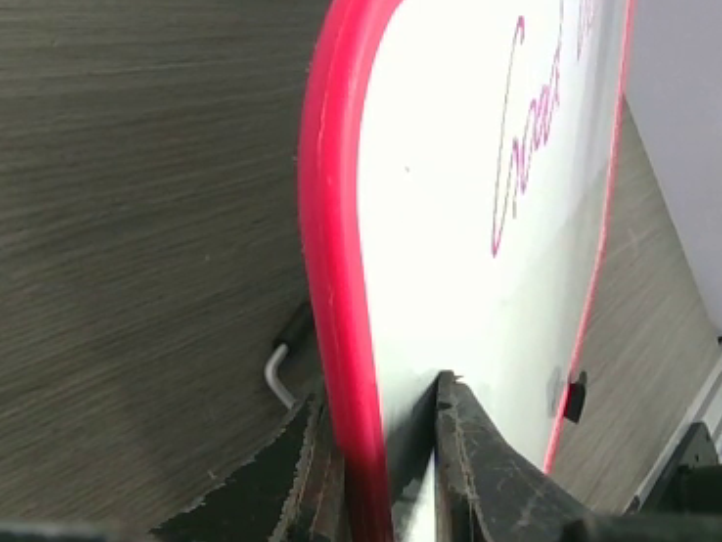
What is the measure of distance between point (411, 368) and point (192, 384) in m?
0.175

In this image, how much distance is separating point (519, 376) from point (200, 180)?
156mm

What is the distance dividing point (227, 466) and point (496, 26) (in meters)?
0.195

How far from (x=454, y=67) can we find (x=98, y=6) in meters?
0.223

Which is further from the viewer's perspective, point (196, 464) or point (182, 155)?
point (182, 155)

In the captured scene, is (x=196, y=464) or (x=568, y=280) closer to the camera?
(x=196, y=464)

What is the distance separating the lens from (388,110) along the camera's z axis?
3.99 inches

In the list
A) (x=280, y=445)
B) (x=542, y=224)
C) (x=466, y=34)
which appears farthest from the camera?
(x=542, y=224)

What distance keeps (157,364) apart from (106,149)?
82 mm

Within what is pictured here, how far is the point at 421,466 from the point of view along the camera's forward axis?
14.0 cm

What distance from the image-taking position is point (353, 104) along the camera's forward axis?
0.089m

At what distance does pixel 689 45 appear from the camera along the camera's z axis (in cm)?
75.2

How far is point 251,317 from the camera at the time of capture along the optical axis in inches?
12.46

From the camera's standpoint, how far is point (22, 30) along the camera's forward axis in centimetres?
27.9

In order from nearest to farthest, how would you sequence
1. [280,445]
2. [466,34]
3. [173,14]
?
[280,445], [466,34], [173,14]

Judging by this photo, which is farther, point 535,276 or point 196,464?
point 196,464

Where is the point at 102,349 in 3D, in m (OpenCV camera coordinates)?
(-0.087, 0.027, 0.264)

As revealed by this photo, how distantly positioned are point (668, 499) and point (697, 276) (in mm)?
329

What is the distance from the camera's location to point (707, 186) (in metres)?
0.776

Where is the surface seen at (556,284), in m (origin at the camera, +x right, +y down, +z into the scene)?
(0.075, 0.005, 0.289)

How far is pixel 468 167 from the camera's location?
14.7 centimetres

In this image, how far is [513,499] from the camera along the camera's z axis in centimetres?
8.5

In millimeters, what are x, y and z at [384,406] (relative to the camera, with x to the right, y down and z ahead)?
(4, 20, 115)
